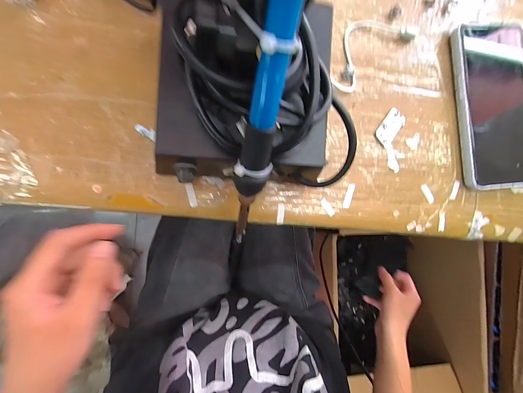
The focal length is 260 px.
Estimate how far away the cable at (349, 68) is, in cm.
24.7
